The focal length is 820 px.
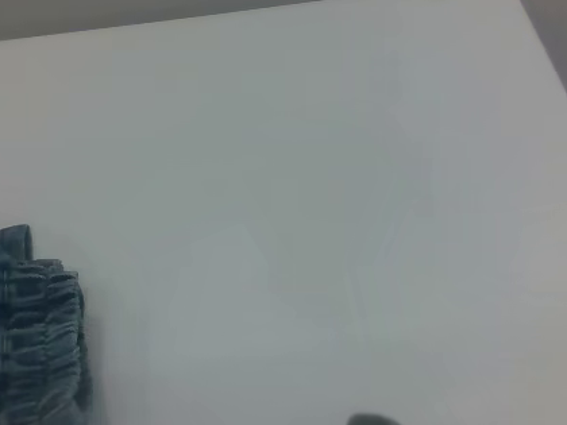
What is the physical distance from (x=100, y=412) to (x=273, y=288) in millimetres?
135

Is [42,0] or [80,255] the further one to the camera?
[42,0]

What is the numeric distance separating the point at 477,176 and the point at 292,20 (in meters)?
0.227

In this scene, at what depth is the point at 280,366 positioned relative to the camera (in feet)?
1.611

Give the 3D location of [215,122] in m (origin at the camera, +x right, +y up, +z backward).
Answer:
(-0.053, 0.070, -0.635)

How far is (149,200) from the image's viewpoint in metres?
0.582

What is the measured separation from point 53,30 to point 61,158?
0.639ft

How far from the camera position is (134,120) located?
638 mm

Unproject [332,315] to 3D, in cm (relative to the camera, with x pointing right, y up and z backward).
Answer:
(3.1, -6.5, -51.5)

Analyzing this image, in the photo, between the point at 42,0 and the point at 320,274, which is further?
the point at 42,0

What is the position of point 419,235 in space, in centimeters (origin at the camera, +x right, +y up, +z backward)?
(9.0, -1.6, -55.6)

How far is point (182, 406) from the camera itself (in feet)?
1.550

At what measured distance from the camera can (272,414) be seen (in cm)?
46.9

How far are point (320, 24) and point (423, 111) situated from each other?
13.4 cm

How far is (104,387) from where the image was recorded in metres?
0.482

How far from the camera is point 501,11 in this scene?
2.345 feet

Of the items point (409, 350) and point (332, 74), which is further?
point (332, 74)

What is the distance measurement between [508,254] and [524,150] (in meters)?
0.098

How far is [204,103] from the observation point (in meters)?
0.650

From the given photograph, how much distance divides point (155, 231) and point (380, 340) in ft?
0.566

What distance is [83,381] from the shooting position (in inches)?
17.67
